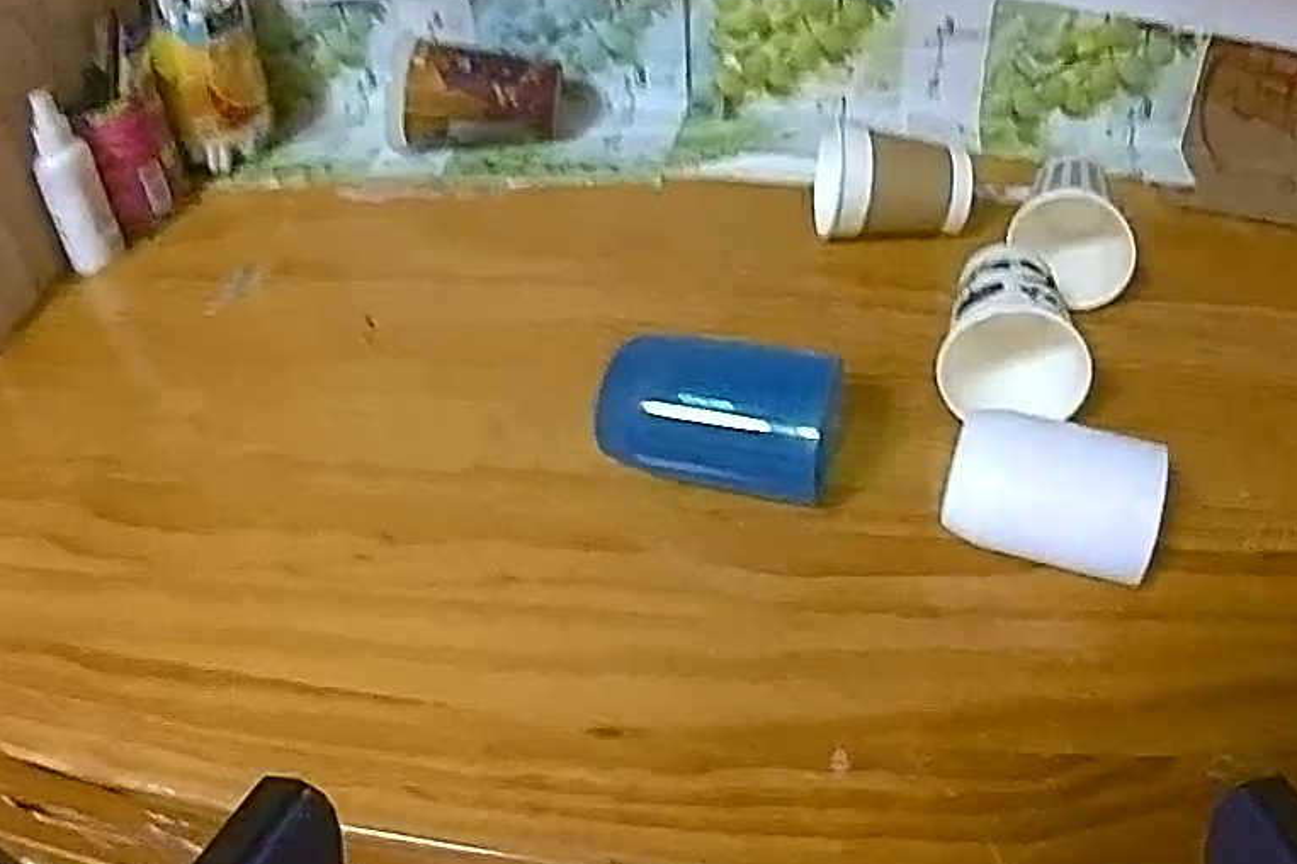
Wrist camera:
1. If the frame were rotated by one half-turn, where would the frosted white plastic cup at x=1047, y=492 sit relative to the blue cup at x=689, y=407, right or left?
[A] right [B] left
[B] left
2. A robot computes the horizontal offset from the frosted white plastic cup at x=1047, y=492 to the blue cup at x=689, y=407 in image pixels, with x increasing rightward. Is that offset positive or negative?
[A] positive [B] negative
[B] negative
